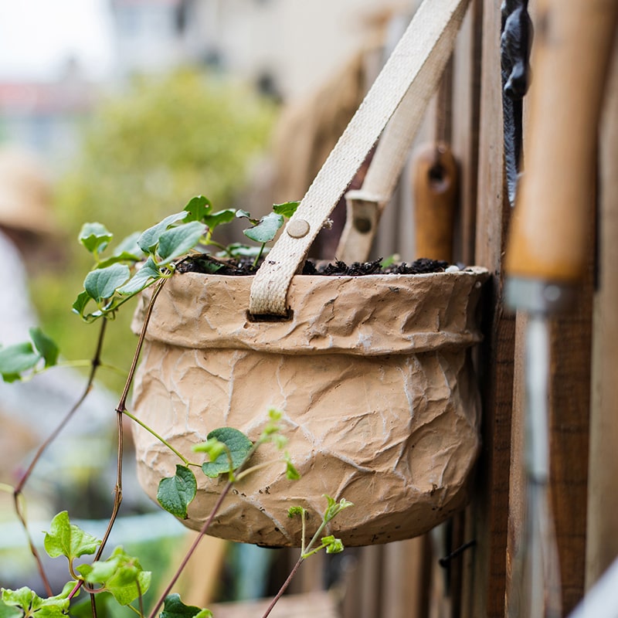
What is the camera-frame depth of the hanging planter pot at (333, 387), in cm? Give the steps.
Edges: (133, 405), (481, 405)
Actual size across the view ≈ 26.0 cm
Apparent size = 481 - 133 = 348 px
Focal length ≈ 670 px
Distance from the camera = focal length × actual size / apparent size = 670 × 26.0 / 348 = 50.1 cm
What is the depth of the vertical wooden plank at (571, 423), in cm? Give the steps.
Edges: (573, 305), (564, 615)
Actual size across the view ≈ 20.1 cm
Apparent size = √((573 - 564)² + (615 - 305)²) = 310 px
Distance from the camera = focal length × actual size / apparent size = 670 × 20.1 / 310 = 43.4 cm
